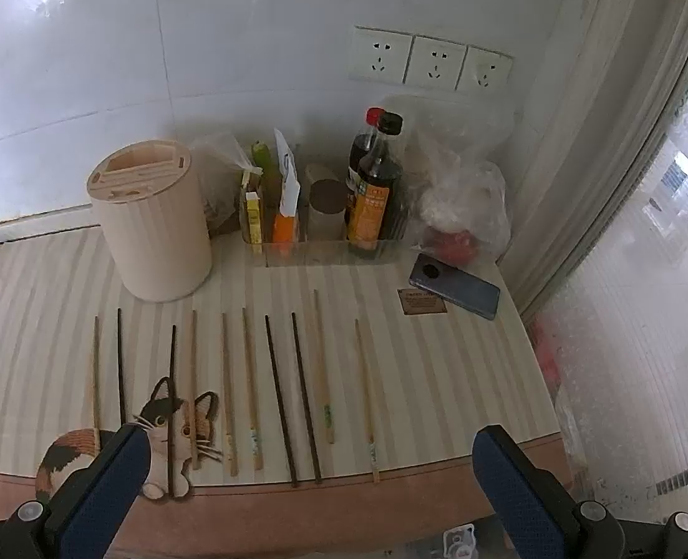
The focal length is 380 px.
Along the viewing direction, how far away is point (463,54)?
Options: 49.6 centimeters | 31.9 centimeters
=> 49.6 centimeters
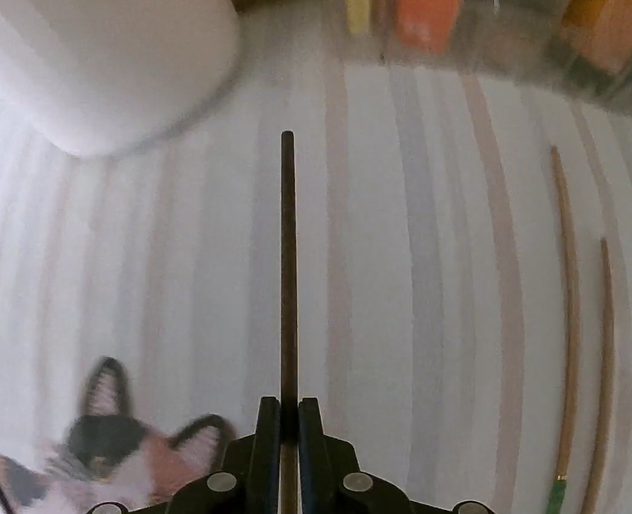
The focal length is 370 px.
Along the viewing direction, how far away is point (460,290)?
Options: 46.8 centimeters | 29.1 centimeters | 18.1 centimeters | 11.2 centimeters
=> 18.1 centimeters
